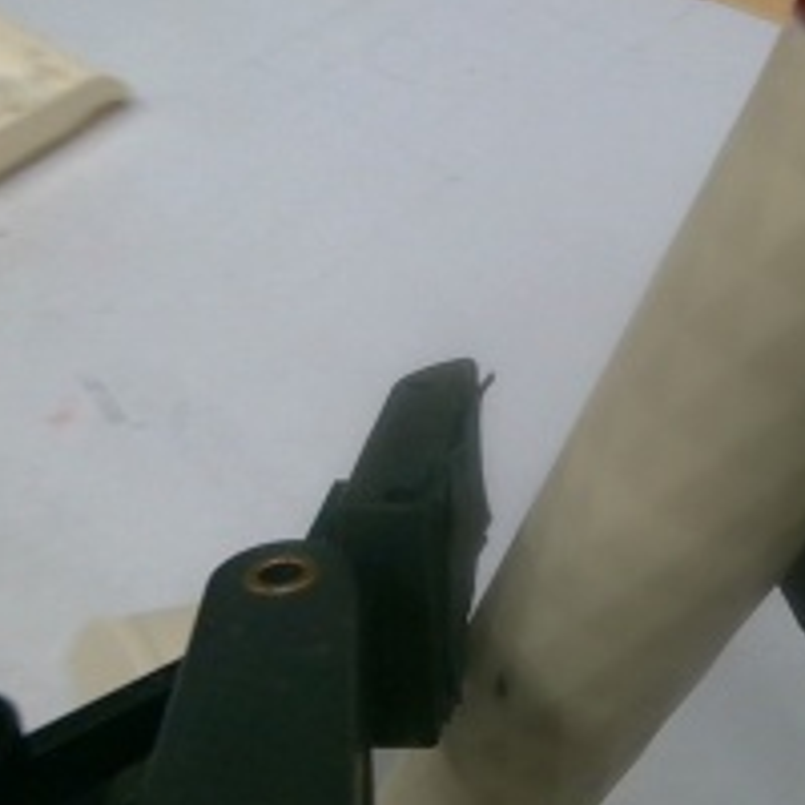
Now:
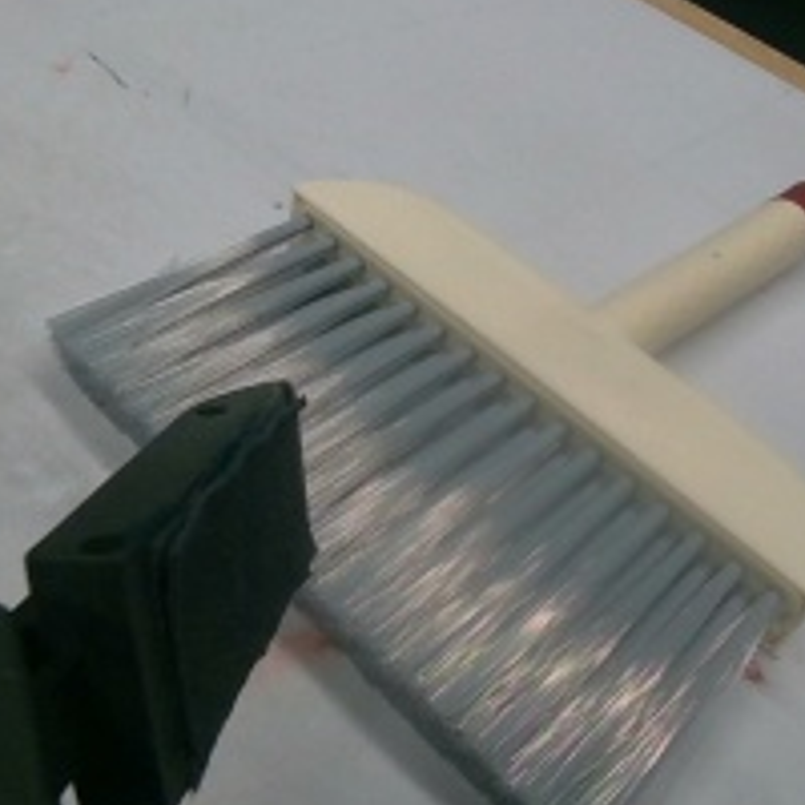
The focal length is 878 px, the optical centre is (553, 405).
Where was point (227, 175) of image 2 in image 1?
[210, 536]
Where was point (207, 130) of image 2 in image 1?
[196, 466]
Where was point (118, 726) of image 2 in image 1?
on the gripper
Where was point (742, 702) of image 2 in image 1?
out of view
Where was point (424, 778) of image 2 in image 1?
out of view
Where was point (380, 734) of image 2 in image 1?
out of view
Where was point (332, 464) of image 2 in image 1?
out of view
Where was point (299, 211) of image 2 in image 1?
hidden
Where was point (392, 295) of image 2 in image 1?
hidden
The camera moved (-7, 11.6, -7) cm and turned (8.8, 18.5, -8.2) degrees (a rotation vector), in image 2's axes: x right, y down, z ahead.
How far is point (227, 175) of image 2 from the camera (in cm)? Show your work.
Same point in image 1: (210, 536)
Lens distortion: small
Corrected for the turn = (210, 536) rotated by (-8.8, -18.5, 8.2) degrees = (-233, 636)
Parallax in y = 636 − 175 = 461 px
Pixels from centre = 636 − 405 = 231 px
Depth = (focal length × move down − pixels from centre × move ahead) / parallax = (878 × 11.6 − 231 × (-7)) / 461 = (10184.8 − (-1617)) / 461 = 11801.8 / 461 = 25.6 cm
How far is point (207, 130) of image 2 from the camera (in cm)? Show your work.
Same point in image 1: (196, 466)
Lens distortion: small
Corrected for the turn = (196, 466) rotated by (-8.8, -18.5, 8.2) degrees = (-231, 546)
Parallax in x = -231 − 207 = -438 px
Pixels from centre = -231 − 553 = -784 px
Depth = (focal length × move right − pixels from centre × move ahead) / parallax = (878 × (-7) − (-784) × (-7)) / (-438) = (-6146 − 5488) / (-438) = -11634 / (-438) = 26.6 cm
